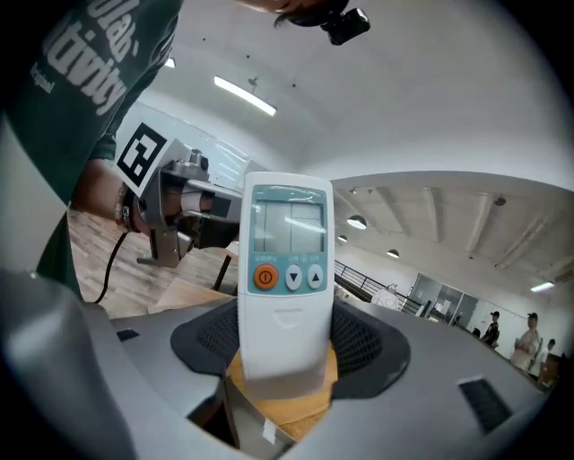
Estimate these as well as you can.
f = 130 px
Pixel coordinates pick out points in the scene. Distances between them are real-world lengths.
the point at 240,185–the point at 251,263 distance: 3.41 metres
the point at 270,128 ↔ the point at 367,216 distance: 4.84 metres
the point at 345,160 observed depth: 1.78 metres
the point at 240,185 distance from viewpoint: 3.12 metres
